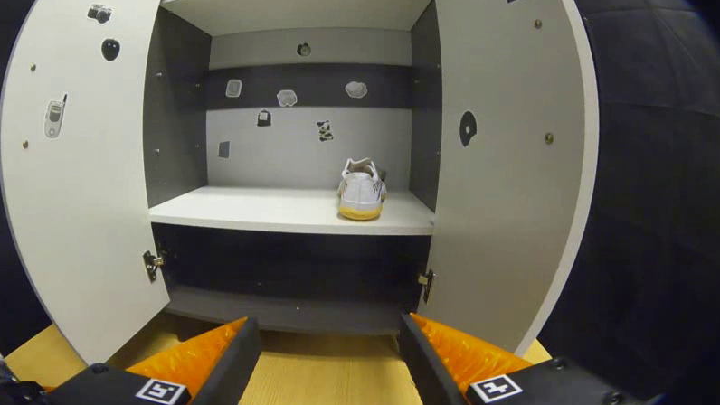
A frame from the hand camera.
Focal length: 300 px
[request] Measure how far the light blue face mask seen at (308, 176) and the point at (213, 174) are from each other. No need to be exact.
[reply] This photo doesn't show any light blue face mask.
[request] Which one's nearer, the point at (556, 254) or the shelf seen at (289, 209)?
[reply] The point at (556, 254) sits closer.
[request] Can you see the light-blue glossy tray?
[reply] No.
